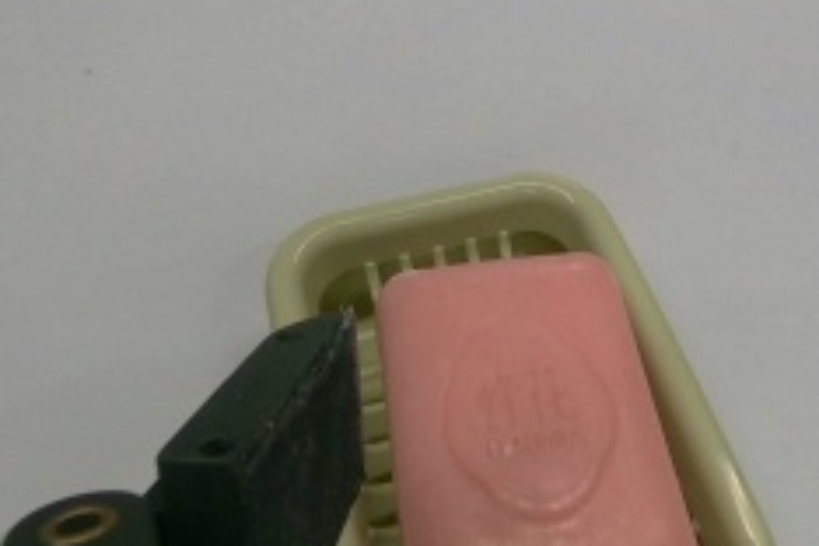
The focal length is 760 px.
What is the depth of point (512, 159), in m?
0.236
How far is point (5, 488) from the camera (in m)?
0.172
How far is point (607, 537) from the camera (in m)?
0.129
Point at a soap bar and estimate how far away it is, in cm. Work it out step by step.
Location: (551, 540)
Edge pixels: (398, 472), (662, 439)
Size in pixels = √((662 - 398)² + (472 - 439)²) = 266 px
Physical size ≈ 4.8 cm
Distance = focal length · physical size / size in pixels = 760 · 4.8 / 266 = 13.7 cm
